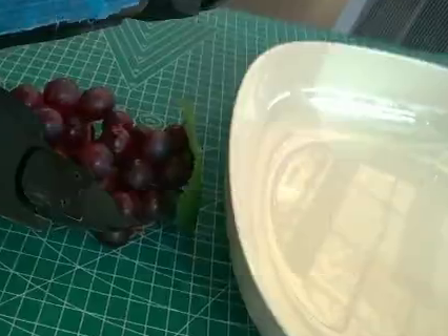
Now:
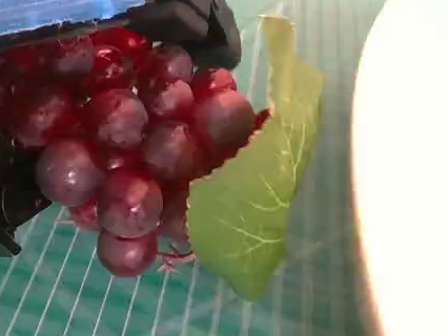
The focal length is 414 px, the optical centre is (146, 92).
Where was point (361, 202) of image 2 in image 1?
[228, 169]
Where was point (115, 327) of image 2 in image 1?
[72, 258]
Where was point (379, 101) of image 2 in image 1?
[244, 119]
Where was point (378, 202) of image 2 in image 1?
[237, 170]
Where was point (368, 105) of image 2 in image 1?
[238, 120]
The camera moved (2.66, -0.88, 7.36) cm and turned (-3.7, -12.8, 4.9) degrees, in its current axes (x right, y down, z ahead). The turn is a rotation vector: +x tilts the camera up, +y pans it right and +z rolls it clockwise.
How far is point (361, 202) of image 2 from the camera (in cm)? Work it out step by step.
In image 1: (228, 169)
Lens distortion: small
With the camera's turn undone = (228, 169) rotated by (3.7, 12.8, -4.9) degrees = (335, 134)
Shift in y = 134 - 202 = -68 px
Pixels from centre = 134 - 92 = 42 px
Depth = (focal length * move down - pixels from centre * move ahead) / shift = (414 * (-0.88) - 42 * 7.36) / (-68) = (-364.32 - 309.12) / (-68) = -673.44 / (-68) = 9.9 cm
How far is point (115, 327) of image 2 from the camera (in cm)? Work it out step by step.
In image 1: (72, 258)
Lens distortion: small
With the camera's turn undone = (72, 258) rotated by (3.7, 12.8, -4.9) degrees = (179, 228)
Shift in y = 228 - 327 = -99 px
Pixels from centre = 228 - 92 = 136 px
Depth = (focal length * move down - pixels from centre * move ahead) / shift = (414 * (-0.88) - 136 * 7.36) / (-99) = (-364.32 - 1000.96) / (-99) = -1365.28 / (-99) = 13.8 cm
